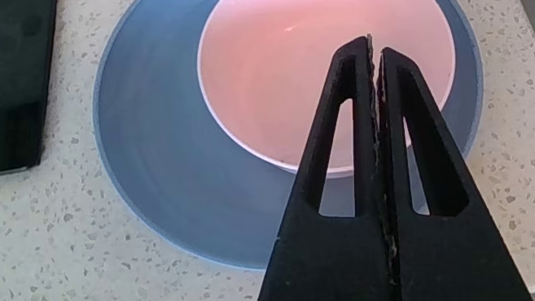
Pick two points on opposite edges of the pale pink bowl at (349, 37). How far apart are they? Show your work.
Actual size ≈ 11.9 cm
Opposite edges: (204, 99), (435, 1)
Size in the image = √((435 − 204)² + (99 − 1)²) = 251 px
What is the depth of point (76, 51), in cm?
31.3
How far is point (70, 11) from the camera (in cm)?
32.7
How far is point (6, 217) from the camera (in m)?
0.268
